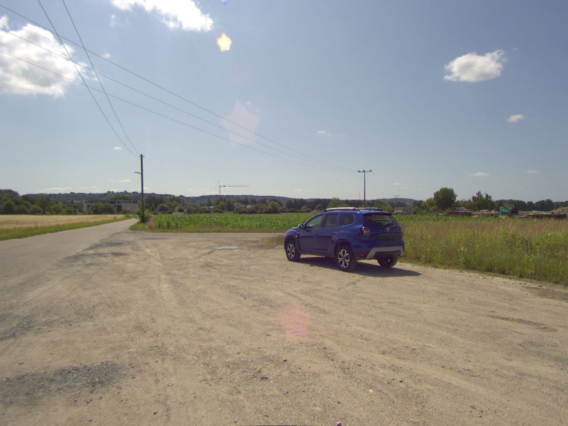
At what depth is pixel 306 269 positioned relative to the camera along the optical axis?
355 inches

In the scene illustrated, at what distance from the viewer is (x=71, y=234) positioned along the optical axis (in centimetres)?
2041

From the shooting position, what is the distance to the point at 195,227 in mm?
25623

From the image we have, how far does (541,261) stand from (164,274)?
934cm

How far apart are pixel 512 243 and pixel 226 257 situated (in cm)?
855

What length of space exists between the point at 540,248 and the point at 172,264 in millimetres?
10231

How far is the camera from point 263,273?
27.9ft

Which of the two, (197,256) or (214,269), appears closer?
(214,269)

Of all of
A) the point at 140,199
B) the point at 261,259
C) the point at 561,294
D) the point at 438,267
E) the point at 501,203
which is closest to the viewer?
the point at 561,294

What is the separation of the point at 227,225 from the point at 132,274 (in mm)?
17654

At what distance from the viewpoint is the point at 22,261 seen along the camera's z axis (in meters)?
9.91

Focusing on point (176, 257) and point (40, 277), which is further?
point (176, 257)

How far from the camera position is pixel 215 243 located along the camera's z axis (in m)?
16.3

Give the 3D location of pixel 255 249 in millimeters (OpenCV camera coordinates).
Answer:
(-1125, 1388, 13918)

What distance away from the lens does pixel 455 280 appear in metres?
7.88

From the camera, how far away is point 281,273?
8.43 metres

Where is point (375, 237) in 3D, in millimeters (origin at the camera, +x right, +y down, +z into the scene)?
(2380, 613, 9122)

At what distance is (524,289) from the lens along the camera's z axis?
729 cm

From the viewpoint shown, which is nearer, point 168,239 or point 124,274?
point 124,274

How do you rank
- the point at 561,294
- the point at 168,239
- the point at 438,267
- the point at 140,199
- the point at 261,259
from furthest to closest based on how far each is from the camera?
the point at 140,199 → the point at 168,239 → the point at 261,259 → the point at 438,267 → the point at 561,294

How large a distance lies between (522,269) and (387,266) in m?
3.26

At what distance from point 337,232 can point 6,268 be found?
8.54 metres

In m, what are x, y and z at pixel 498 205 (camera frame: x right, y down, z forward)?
(40.64, -1.43, 66.64)
